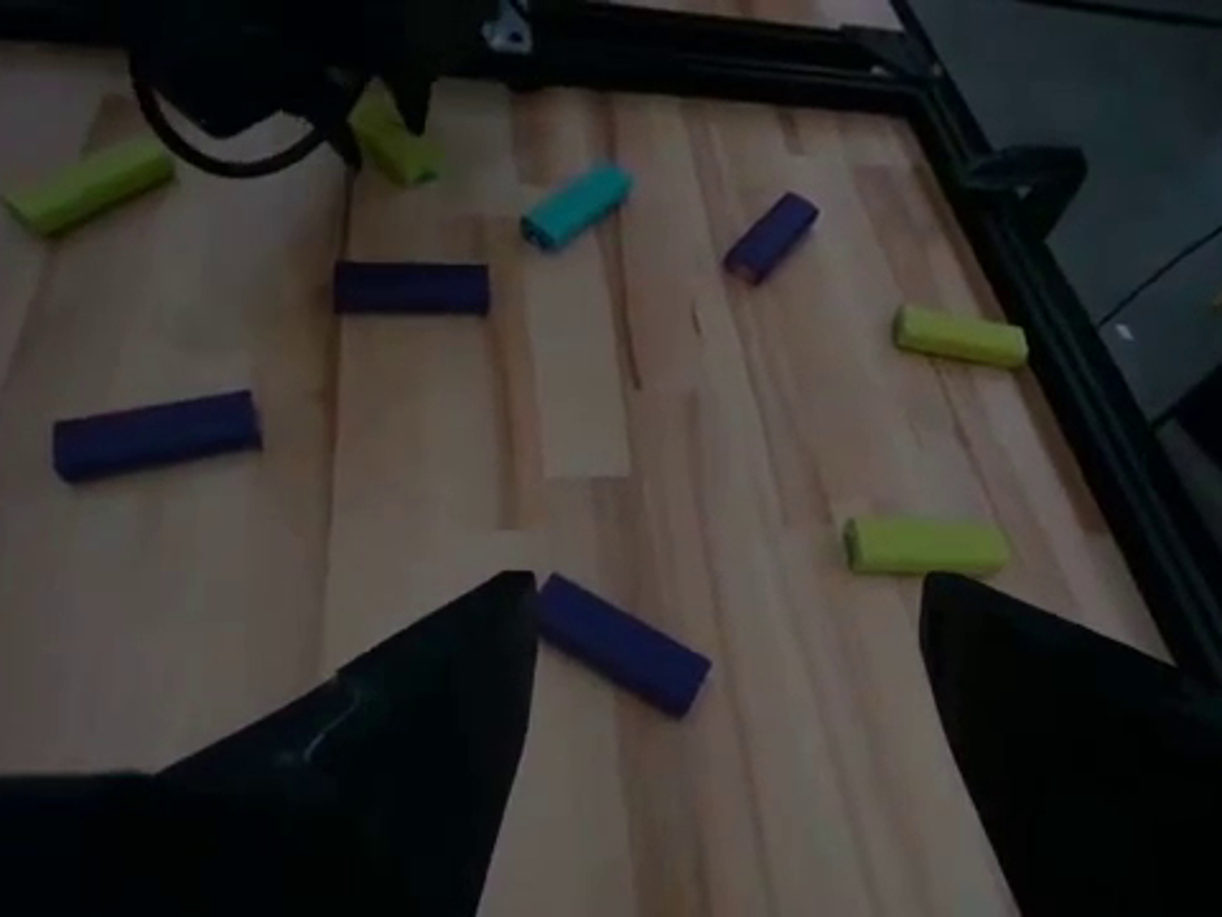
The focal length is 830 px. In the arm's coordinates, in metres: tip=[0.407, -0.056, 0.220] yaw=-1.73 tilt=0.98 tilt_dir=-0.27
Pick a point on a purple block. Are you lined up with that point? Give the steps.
Purple block: pixel (619, 643)
Spot straight below the gripper: (579, 878)
Gap right in the picture ≈ 0.010 m
Gap up in the picture ≈ 0.084 m
Picture right, in the arm's axes = (cos(yaw), sin(yaw)) = (cos(-1.73), sin(-1.73)) = (-0.159, -0.987)
Picture up, in the arm's axes = (-sin(yaw), cos(yaw)) = (0.987, -0.159)
Move = gap right × picture right + gap up × picture up = 0.010 × (-0.159, -0.987) + 0.084 × (0.987, -0.159) = (0.081, -0.023) m
New position = tip + move = (0.407, -0.056) + (0.081, -0.023) = (0.488, -0.079) m
Distance to move = √(0.081² + (-0.023)²) = 0.084 m
Lined up (within 0.02 m)? 0.084 ≥ 0.02, so no
